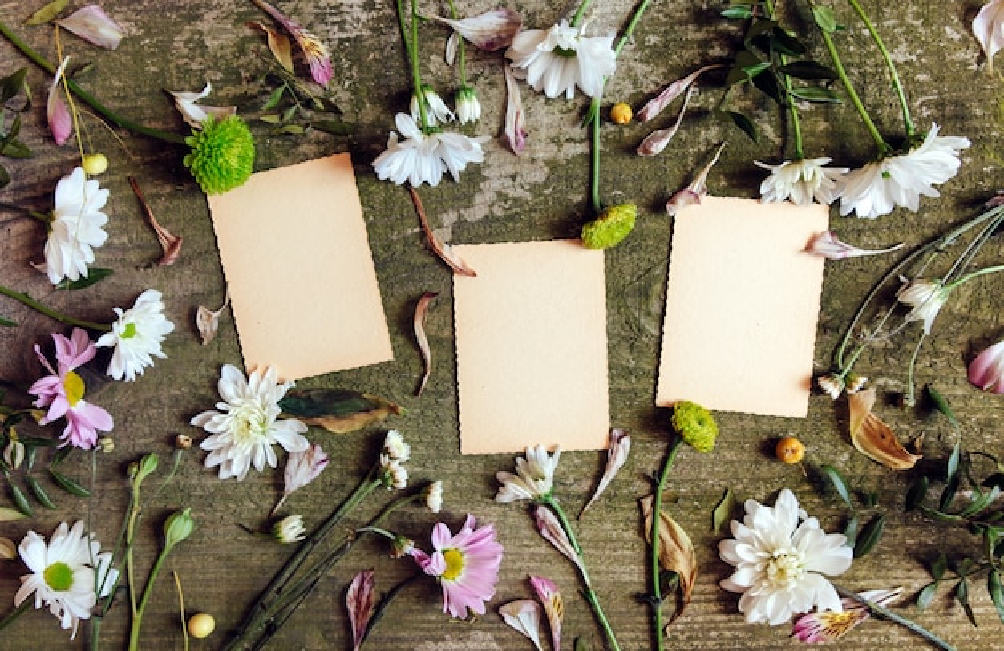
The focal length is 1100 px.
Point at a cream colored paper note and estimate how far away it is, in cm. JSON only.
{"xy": [302, 270], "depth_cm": 49.3}
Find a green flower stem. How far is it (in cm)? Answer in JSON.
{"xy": [854, 93], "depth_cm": 46.2}
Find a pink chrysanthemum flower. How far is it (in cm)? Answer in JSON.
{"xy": [71, 392], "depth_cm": 48.7}
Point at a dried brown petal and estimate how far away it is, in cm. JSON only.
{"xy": [876, 433], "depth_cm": 48.8}
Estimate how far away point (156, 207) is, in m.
0.49
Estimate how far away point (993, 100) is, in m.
0.48
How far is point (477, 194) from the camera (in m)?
0.49
